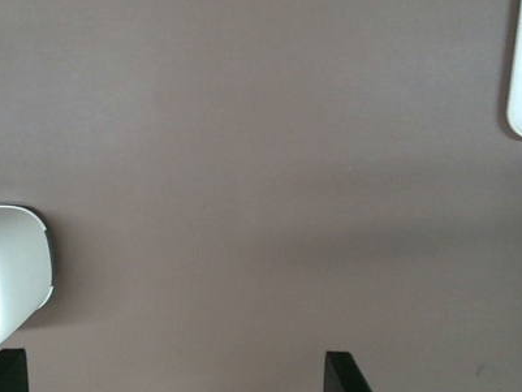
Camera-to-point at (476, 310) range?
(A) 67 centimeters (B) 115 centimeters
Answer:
(A) 67 centimeters
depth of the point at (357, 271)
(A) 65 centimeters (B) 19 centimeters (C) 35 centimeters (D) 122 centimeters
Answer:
(A) 65 centimeters
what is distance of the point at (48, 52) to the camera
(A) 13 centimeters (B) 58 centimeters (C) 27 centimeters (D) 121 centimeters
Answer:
(B) 58 centimeters
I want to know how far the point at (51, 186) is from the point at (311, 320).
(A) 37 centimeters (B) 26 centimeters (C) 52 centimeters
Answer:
(A) 37 centimeters
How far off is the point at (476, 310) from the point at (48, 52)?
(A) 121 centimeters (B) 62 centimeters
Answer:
(B) 62 centimeters
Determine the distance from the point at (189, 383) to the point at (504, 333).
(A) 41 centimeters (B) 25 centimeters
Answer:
(A) 41 centimeters
